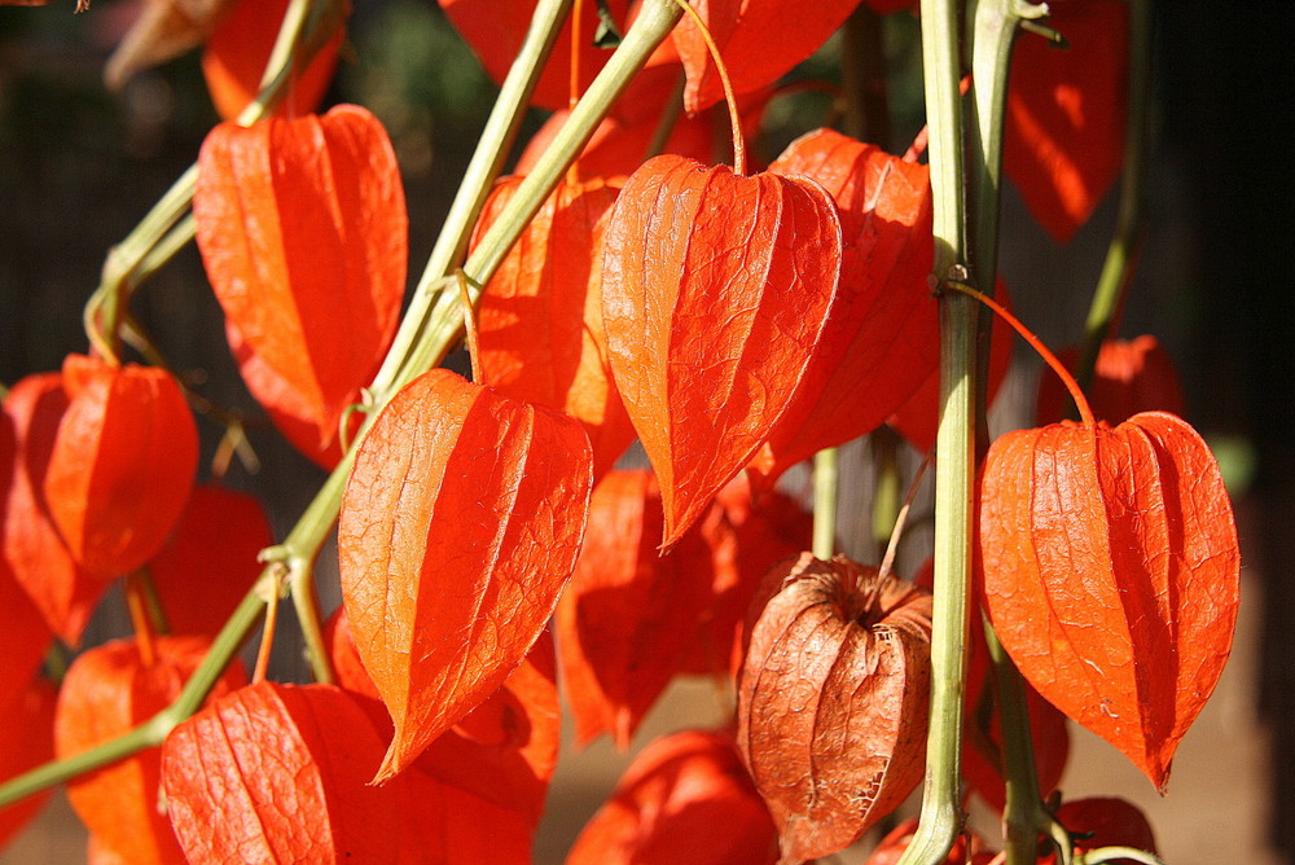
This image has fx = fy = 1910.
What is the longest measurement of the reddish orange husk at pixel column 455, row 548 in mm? 52
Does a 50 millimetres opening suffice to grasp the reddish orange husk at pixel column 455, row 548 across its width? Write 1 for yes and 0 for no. 1
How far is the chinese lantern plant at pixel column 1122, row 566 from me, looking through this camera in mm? 251
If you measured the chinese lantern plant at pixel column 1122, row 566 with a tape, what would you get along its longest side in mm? 69
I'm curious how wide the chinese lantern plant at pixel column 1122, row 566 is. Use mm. 34
